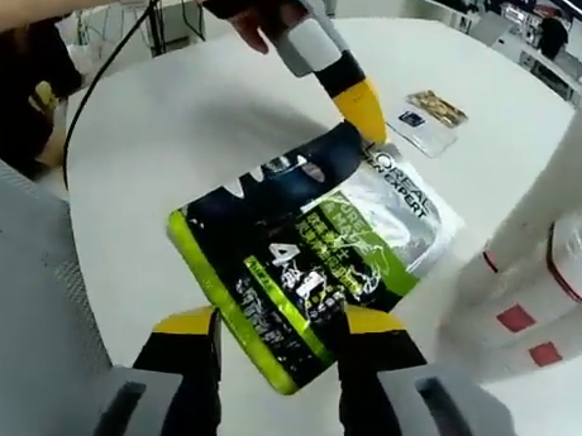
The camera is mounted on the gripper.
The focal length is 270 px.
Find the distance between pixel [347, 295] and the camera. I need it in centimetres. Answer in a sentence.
The range from the camera to pixel [347, 295] is 13.0 cm.
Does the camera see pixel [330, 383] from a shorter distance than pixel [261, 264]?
Yes
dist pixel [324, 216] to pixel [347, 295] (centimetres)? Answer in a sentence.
The segment joining pixel [324, 216] and pixel [347, 295] has a length of 4.7 cm.
